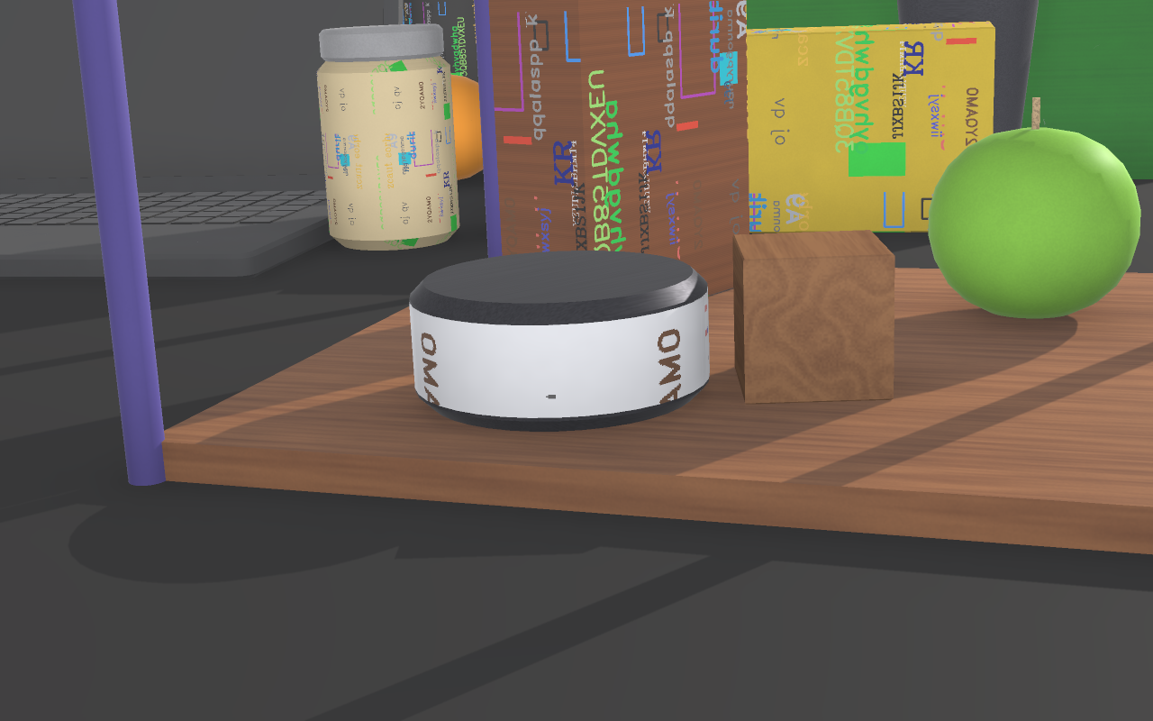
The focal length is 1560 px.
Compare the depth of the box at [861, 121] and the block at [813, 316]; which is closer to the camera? The block.
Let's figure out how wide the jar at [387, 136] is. Roughly 6.4 centimeters.
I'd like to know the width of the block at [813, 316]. Roughly 4.4 centimeters.
